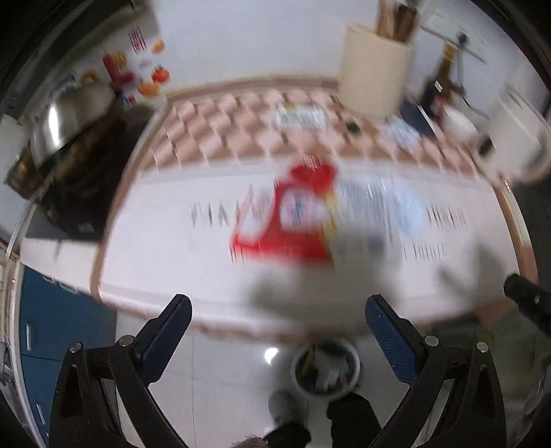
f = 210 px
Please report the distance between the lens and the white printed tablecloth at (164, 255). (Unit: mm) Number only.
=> 320
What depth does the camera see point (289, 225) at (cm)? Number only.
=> 32.3
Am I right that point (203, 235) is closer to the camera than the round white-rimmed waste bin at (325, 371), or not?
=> yes
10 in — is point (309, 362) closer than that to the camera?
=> no
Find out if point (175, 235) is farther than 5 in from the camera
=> yes
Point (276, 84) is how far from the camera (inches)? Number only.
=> 19.7
